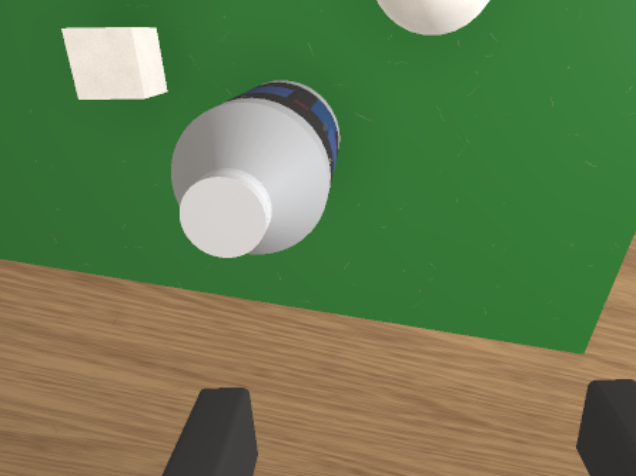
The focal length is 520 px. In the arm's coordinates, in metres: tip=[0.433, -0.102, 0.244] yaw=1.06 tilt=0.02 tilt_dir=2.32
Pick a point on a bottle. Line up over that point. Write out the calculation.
Bottle: pixel (255, 170)
Spot straight below the gripper: (384, 170)
Gap right in the image ≈ -0.053 m
Gap up in the image ≈ 0.035 m
Image right, in the arm's axes = (cos(yaw), sin(yaw)) = (cos(1.06), sin(1.06)) = (0.489, 0.872)
Image up, in the arm's axes = (-sin(yaw), cos(yaw)) = (-0.872, 0.489)
Move = gap right * image right + gap up * image up = -0.053 * (0.489, 0.872) + 0.035 * (-0.872, 0.489) = (-0.056, -0.029) m
New position = tip + move = (0.433, -0.102) + (-0.056, -0.029) = (0.377, -0.131) m
Distance to move = sqrt((-0.056)^2 + (-0.029)^2) = 0.063 m
Lined up before moving (within 0.02 m)? 0.063 >= 0.02, so no
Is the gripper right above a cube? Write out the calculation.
Cube: pixel (116, 61)
Spot straight below the gripper: (384, 170)
Gap right in the image ≈ -0.142 m
Gap up in the image ≈ 0.069 m
Image right, in the arm's axes = (cos(yaw), sin(yaw)) = (cos(1.06), sin(1.06)) = (0.489, 0.872)
Image up, in the arm's axes = (-sin(yaw), cos(yaw)) = (-0.872, 0.489)
Move = gap right * image right + gap up * image up = -0.142 * (0.489, 0.872) + 0.069 * (-0.872, 0.489) = (-0.130, -0.090) m
New position = tip + move = (0.433, -0.102) + (-0.130, -0.090) = (0.303, -0.192) m
Distance to move = sqrt((-0.130)^2 + (-0.090)^2) = 0.158 m
Lined up (within 0.02 m)? 0.158 >= 0.02, so no
